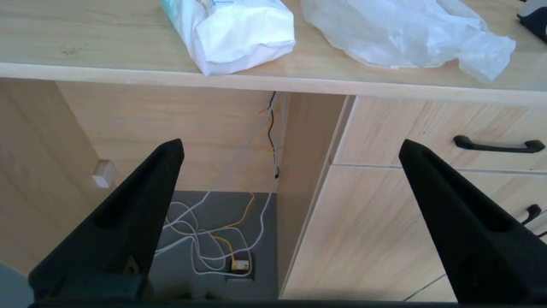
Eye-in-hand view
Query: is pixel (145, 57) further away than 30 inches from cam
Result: nope
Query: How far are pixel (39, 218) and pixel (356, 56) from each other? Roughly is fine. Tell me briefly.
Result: Estimated: 39 inches.
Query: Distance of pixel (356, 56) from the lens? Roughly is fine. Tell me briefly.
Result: It's about 13 inches away.
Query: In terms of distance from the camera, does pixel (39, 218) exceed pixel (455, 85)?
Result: yep
